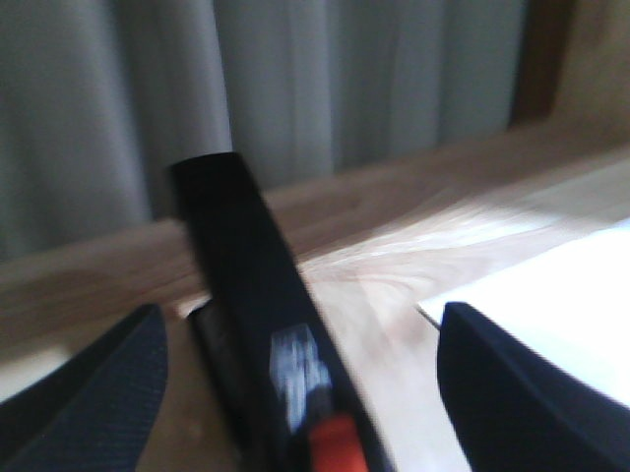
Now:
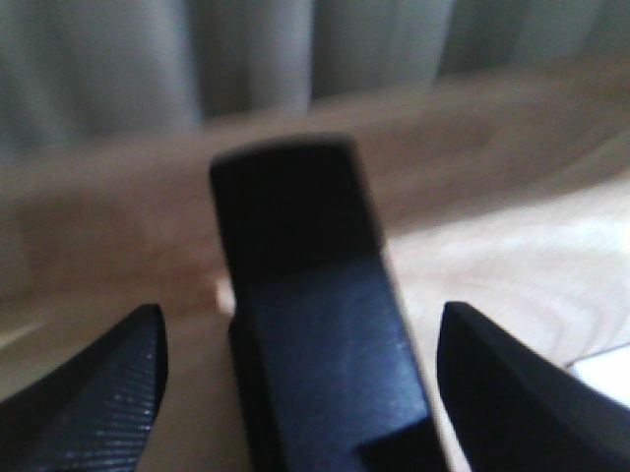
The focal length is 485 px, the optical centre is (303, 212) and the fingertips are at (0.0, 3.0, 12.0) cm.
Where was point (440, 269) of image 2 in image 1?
[331, 275]
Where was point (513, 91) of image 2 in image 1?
[375, 174]
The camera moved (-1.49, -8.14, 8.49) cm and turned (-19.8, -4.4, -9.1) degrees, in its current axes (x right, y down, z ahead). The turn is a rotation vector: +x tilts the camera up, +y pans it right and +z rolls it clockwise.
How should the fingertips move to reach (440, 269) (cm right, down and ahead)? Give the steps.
Match in image 1: (331, 275)
Lens distortion: small
Without the rotation = (331, 275) rotated by (19.8, 4.4, 9.1) degrees = (372, 113)
Disparity in y = 113 − 269 = -156 px
Pixels from centre = 113 − 212 = -99 px
Depth = (focal length × move down − pixels from centre × move ahead) / disparity = (485 × (-8.14) − (-99) × 8.49) / (-156) = (-3947.9 − (-840.51)) / (-156) = -3107.39 / (-156) = 19.9 cm
Right of the camera = (x − centre x) × depth / focal length = (440 − 303) × 19.9 / 485 = 5.6 cm
Down from the camera = (y − centre y) × depth / focal length = (269 − 212) × 19.9 / 485 = 2.3 cm
Offset = (right, down, depth) − fingertips = (5.6, 2.3, 19.9) − (0.0, 3.0, 12.0) = (5.6, -0.7, 7.9) cm
If I closed now, would that point be between the fingertips? no
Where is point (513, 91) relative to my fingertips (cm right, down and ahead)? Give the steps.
Match in image 1: (375, 174)
Lens distortion: small
Without the rotation = (375, 174) rotated by (19.8, 4.4, 9.1) degrees = (442, 9)
Disparity in y = 9 − 91 = -82 px
Pixels from centre = 9 − 212 = -203 px
Depth = (focal length × move down − pixels from centre × move ahead) / disparity = (485 × (-8.14) − (-203) × 8.49) / (-82) = (-3947.9 − (-1723.47)) / (-82) = -2224.43 / (-82) = 27.1 cm
Right of the camera = (x − centre x) × depth / focal length = (513 − 303) × 27.1 / 485 = 11.7 cm
Down from the camera = (y − centre y) × depth / focal length = (91 − 212) × 27.1 / 485 = -6.8 cm
Offset = (right, down, depth) − fingertips = (11.7, -6.8, 27.1) − (0.0, 3.0, 12.0) = (11.7, -9.8, 15.1) cm
If I closed now, would that point be between the fingertips? no
